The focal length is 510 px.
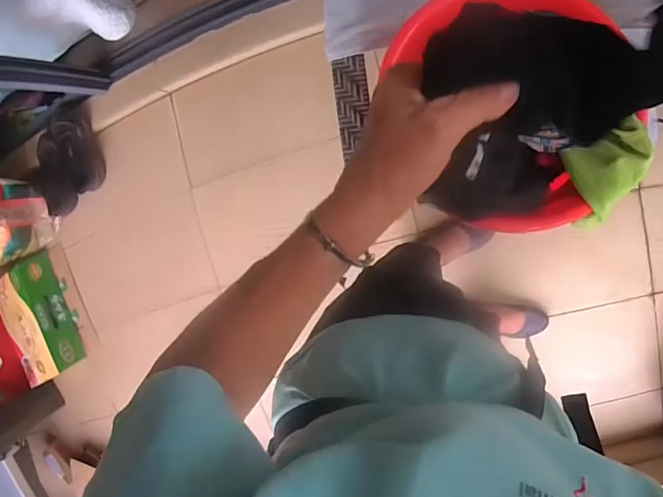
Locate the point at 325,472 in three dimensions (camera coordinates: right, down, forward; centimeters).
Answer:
(-0.5, 9.1, 19.5)

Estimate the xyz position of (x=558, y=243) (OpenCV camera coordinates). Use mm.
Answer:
(590, -26, 1243)

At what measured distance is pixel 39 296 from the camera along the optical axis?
167.6 cm

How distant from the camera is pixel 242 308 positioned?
31.0 cm

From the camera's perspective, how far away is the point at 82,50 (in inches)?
52.33

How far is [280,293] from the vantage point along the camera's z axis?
0.30 m

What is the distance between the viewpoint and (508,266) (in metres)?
1.29

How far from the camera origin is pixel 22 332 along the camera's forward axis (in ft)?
5.31

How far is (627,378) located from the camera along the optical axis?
1.25m

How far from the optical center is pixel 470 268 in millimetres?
1329

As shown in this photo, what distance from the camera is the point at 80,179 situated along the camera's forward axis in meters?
1.51

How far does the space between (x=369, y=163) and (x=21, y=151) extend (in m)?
1.73

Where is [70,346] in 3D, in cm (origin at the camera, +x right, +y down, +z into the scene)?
(-99.1, 29.7, 168.5)
